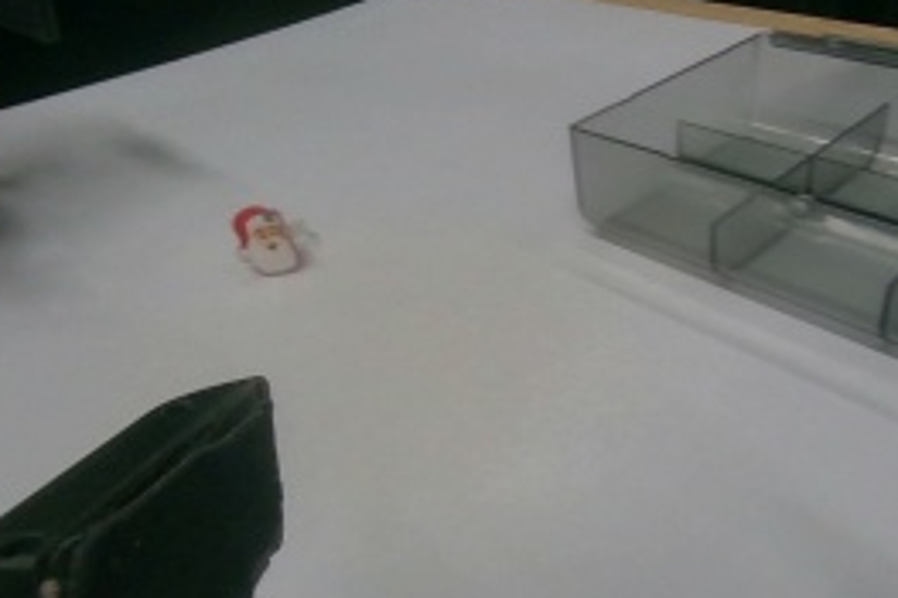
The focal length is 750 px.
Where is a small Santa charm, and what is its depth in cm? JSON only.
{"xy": [268, 247], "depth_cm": 28.1}
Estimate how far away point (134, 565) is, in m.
0.058
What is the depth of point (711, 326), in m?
0.241
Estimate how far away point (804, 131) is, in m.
0.331
